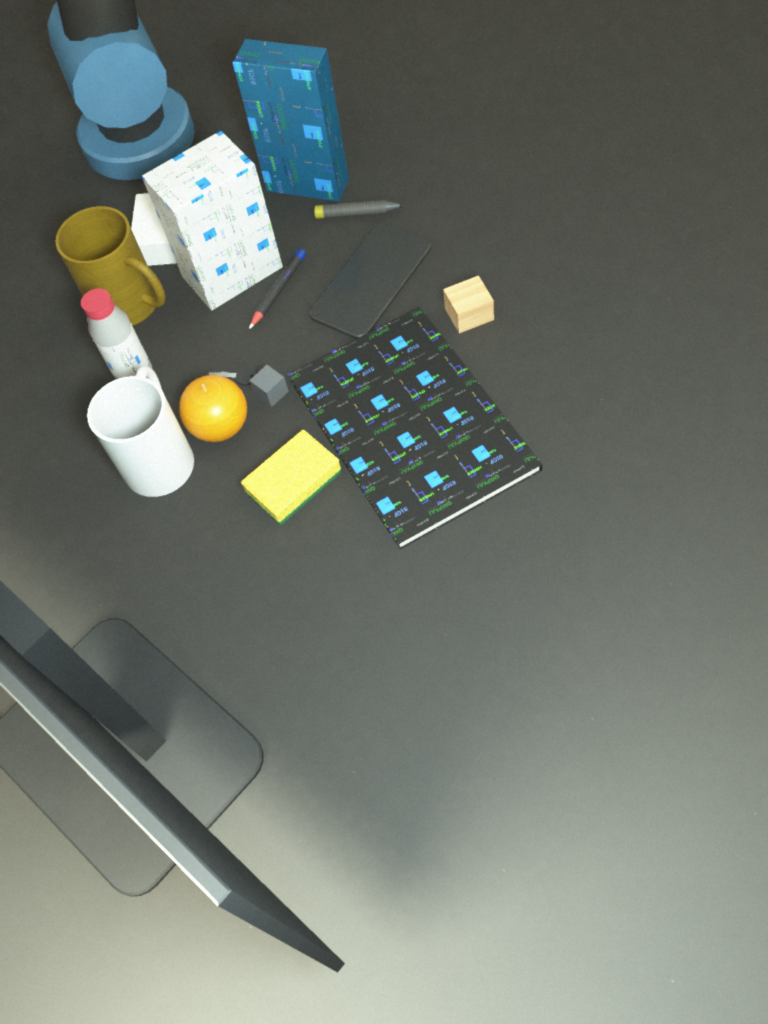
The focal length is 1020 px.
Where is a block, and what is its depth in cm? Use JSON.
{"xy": [269, 385], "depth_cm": 106.8}
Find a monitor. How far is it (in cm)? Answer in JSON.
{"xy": [171, 750], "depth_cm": 90.8}
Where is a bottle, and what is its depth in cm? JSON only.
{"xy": [113, 334], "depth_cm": 104.2}
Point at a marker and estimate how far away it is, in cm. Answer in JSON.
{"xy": [278, 286], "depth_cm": 115.1}
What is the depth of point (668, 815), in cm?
84.9
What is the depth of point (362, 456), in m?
1.03
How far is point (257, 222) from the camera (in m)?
1.10
